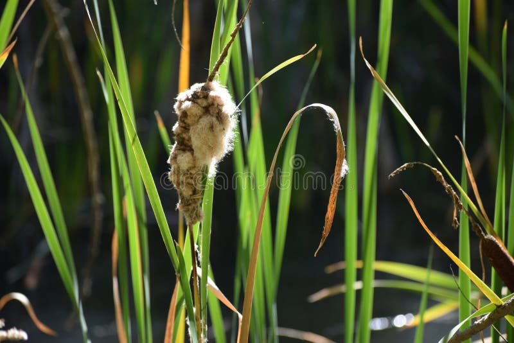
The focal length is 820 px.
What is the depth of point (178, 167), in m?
0.805
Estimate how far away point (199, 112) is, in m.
0.796
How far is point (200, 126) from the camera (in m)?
0.794
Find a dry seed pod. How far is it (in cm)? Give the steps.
Location: (200, 141)
Endpoints: (188, 223), (212, 81)
Size in pixels = √((212 − 188)² + (223 − 81)²) = 144 px
Actual size ≈ 14.2 cm
Depth = focal length × actual size / size in pixels = 820 × 14.2 / 144 = 80.9 cm
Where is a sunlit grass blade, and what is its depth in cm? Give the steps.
Location: (288, 178)
Endpoints: (276, 290), (319, 51)
Size in pixels = √((319 − 276)² + (290 − 51)²) = 243 px
Actual size ≈ 30.9 cm
Depth = focal length × actual size / size in pixels = 820 × 30.9 / 243 = 104.3 cm
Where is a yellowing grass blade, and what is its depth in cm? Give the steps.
Location: (474, 185)
Endpoints: (457, 137), (497, 238)
Size in pixels = √((497 − 457)² + (238 − 137)²) = 109 px
Actual size ≈ 12.1 cm
Depth = focal length × actual size / size in pixels = 820 × 12.1 / 109 = 91.0 cm
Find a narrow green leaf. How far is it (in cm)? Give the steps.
Location: (49, 183)
Endpoints: (17, 67), (76, 293)
Size in pixels = √((76 − 17)² + (293 − 67)²) = 234 px
Actual size ≈ 28.8 cm
Depth = focal length × actual size / size in pixels = 820 × 28.8 / 234 = 100.9 cm
